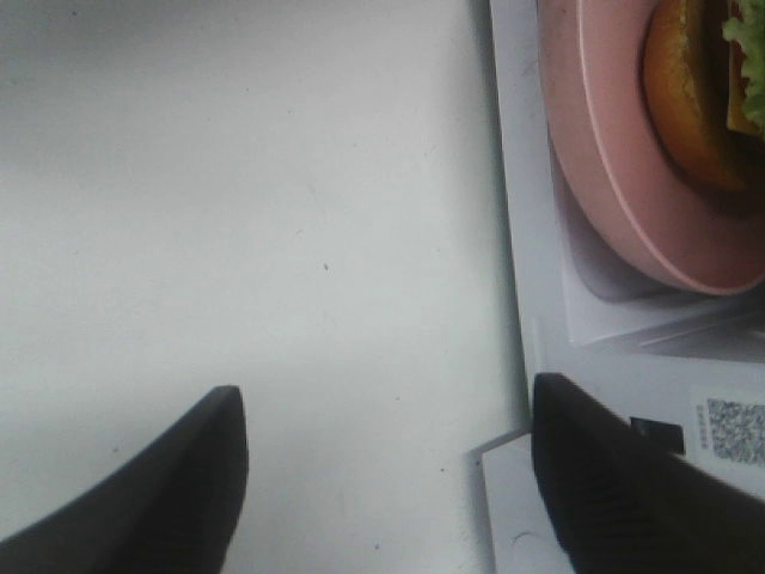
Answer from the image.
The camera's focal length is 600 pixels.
> Is the burger right of the gripper or left of it?
Right
> How far does the TCP still need to travel forward to reach the level of the pink plate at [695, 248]?
~6.1 inches
> How far forward until the jaws are level with the burger?
~7.5 inches
> Is the pink plate leftwards compared to the claw?
No
